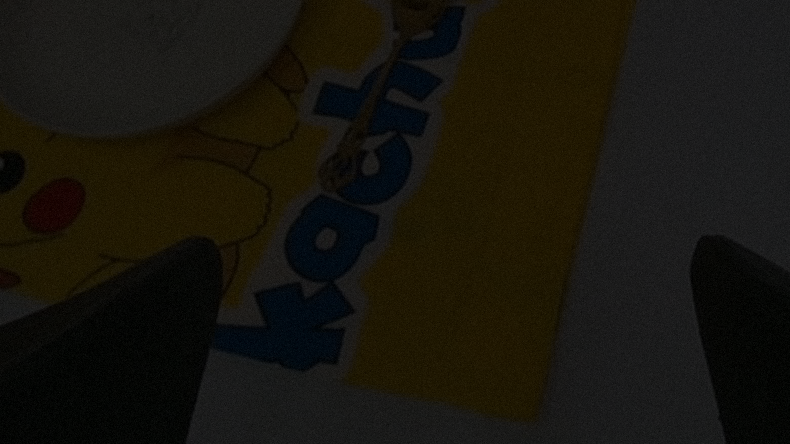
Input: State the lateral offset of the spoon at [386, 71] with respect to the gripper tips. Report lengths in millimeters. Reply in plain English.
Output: From here, 46 mm left.
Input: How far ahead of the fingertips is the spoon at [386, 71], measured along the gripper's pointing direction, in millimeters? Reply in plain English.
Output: The spoon at [386, 71] is 249 mm ahead.
